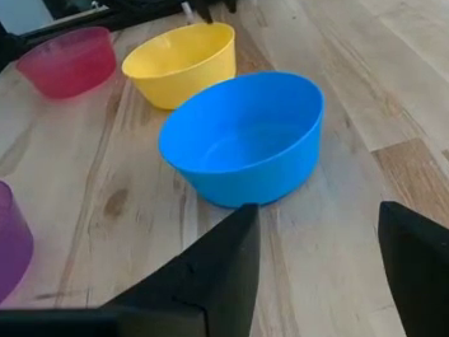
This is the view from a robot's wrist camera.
end effector lateral offset to the blue bowl located at x=241, y=135 ... 4.9 cm left
the yellow bowl located at x=192, y=71 side-to-side offset relative to the gripper ... 9.5 cm left
end effector approach distance the blue bowl located at x=241, y=135 ... 23.7 cm
the yellow bowl located at x=192, y=71 offset from the jaw tips along pointing direction ... 27.9 cm
